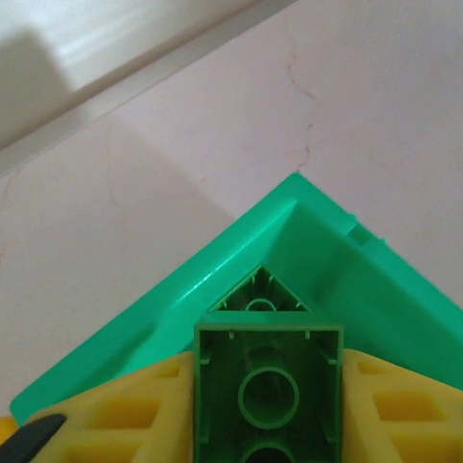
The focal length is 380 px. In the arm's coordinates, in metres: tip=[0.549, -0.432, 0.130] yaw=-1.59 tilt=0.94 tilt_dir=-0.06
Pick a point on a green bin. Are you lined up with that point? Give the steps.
Green bin: pixel (340, 251)
Spot straight below the gripper: (268, 372)
Gap right in the image ≈ 0.028 m
Gap up in the image ≈ 0.047 m
Image right, in the arm's axes = (cos(yaw), sin(yaw)) = (cos(-1.59), sin(-1.59)) = (-0.019, -1.000)
Image up, in the arm's axes = (-sin(yaw), cos(yaw)) = (1.000, -0.019)
Move = gap right · image right + gap up · image up = 0.028 · (-0.019, -1.000) + 0.047 · (1.000, -0.019) = (0.046, -0.029) m
Target = tip + move = (0.549, -0.432) + (0.046, -0.029) = (0.595, -0.461) m
Length of the move = √(0.046² + (-0.029)²) = 0.054 m
Lined up (within 0.02 m)? 0.054 ≥ 0.02, so no
